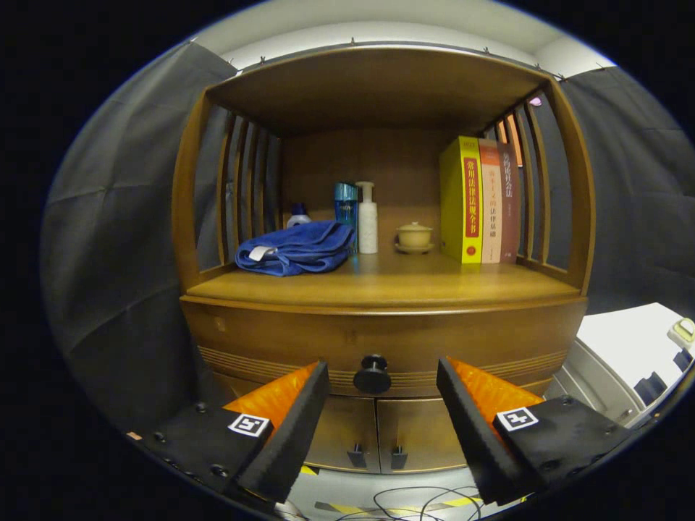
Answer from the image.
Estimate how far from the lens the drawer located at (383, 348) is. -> The drawer located at (383, 348) sits about 247 millimetres away.
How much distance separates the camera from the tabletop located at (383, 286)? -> Looks like 297 millimetres.
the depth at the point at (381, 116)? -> The depth is 476 millimetres.
